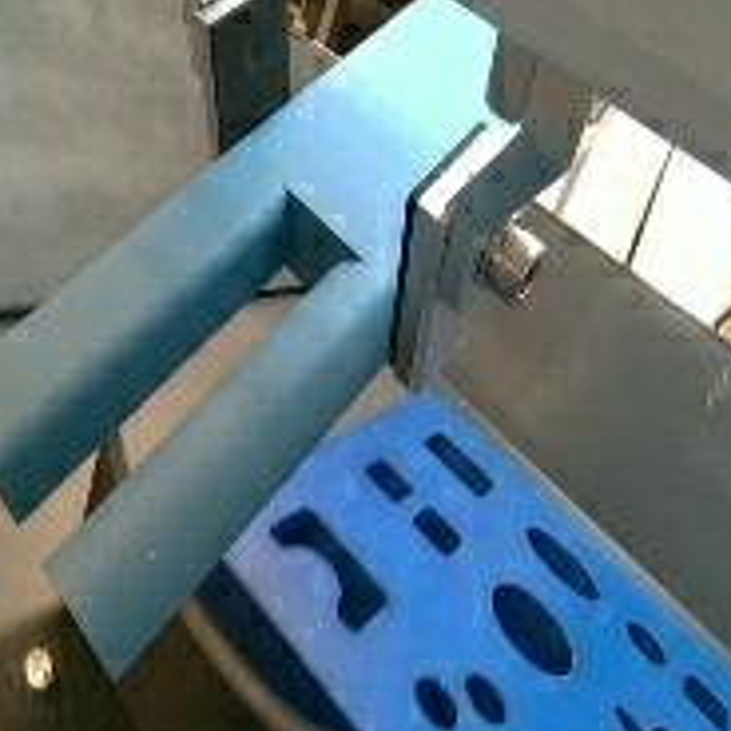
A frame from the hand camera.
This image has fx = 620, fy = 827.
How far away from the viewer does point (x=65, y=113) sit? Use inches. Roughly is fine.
16
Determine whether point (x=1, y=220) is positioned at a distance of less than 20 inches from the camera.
Yes
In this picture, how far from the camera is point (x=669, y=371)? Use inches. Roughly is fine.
21
